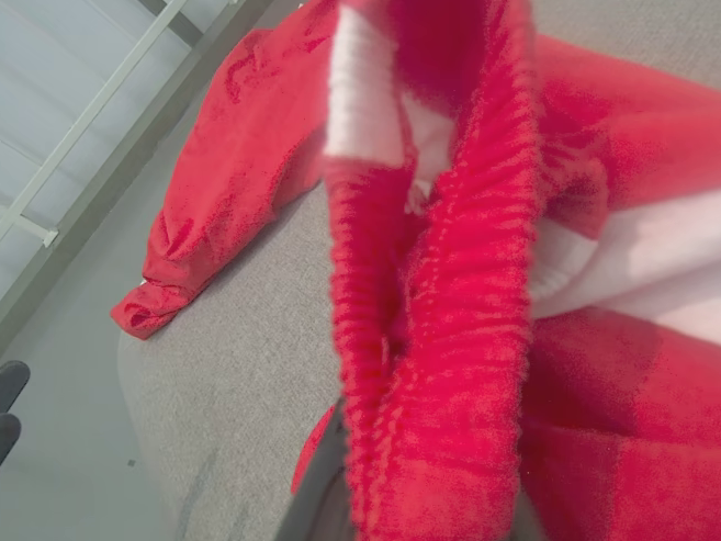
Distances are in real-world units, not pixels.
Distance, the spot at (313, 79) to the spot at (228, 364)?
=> 179 mm
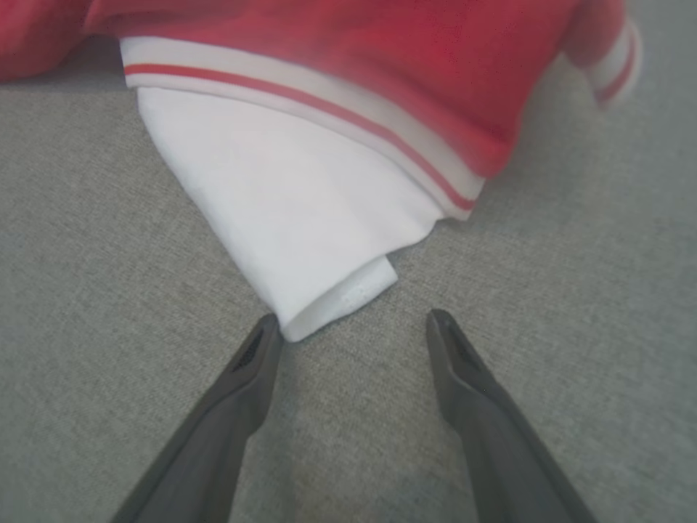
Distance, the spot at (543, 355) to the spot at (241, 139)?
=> 112 mm
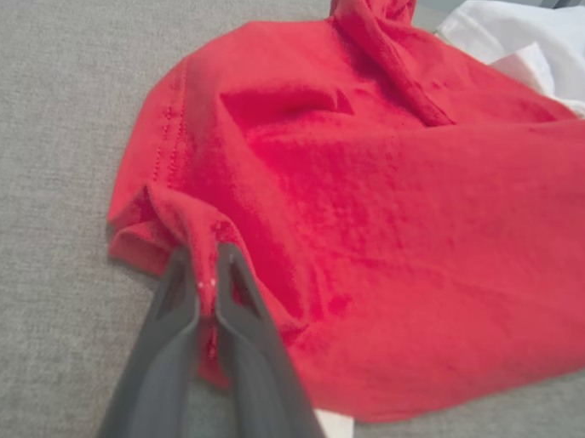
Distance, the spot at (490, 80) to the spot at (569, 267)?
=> 98 mm
